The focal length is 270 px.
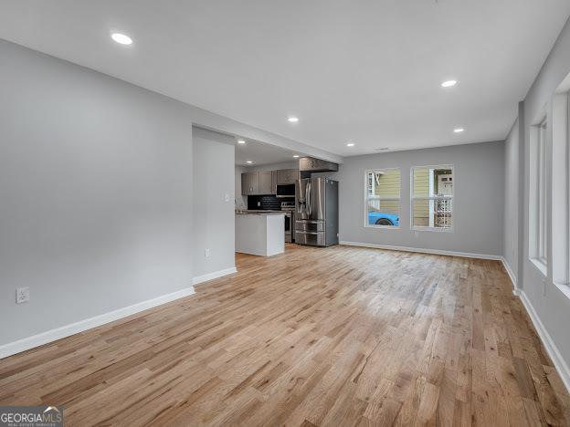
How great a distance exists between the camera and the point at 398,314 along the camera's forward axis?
2.86 meters

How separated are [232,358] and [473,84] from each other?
11.7 feet

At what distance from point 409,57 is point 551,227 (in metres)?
1.82

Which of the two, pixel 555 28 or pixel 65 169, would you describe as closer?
pixel 555 28

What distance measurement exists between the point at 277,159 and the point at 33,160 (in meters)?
5.97

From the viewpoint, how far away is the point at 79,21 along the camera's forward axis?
6.22 ft

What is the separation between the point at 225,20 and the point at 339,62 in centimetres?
106

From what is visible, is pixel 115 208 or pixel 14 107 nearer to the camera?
pixel 14 107

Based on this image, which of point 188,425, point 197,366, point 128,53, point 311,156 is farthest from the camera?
point 311,156

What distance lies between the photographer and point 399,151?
665 cm

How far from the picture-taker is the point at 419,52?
228 centimetres

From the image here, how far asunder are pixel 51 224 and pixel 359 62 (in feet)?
10.00

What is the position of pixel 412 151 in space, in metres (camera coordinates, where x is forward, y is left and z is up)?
(6.49, -3.04, 1.49)

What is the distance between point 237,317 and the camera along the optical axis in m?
2.81

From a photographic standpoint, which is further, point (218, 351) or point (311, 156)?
point (311, 156)

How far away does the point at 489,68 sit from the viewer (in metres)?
2.57

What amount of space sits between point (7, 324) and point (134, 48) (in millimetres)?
2412

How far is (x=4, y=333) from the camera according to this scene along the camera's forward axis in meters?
2.10

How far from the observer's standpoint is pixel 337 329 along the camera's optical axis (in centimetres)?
251

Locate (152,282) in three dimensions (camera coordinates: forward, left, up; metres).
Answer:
(3.10, 1.51, -0.79)

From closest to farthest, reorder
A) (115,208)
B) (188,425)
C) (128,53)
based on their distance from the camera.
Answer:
1. (188,425)
2. (128,53)
3. (115,208)

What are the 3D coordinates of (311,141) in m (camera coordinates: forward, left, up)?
(5.69, -0.54, 1.50)

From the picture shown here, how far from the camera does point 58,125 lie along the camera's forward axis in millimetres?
2371
